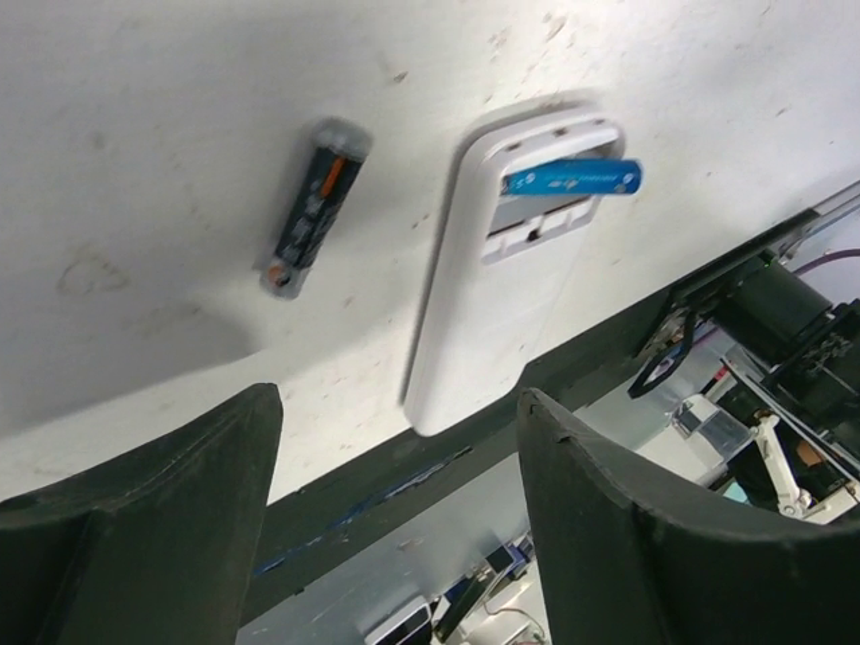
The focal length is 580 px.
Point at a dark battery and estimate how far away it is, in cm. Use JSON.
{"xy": [343, 141], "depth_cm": 11.7}
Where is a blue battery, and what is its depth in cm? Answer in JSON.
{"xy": [569, 175], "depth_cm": 15.6}
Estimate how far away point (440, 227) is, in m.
0.169
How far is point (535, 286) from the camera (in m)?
0.196
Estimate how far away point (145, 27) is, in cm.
8.7
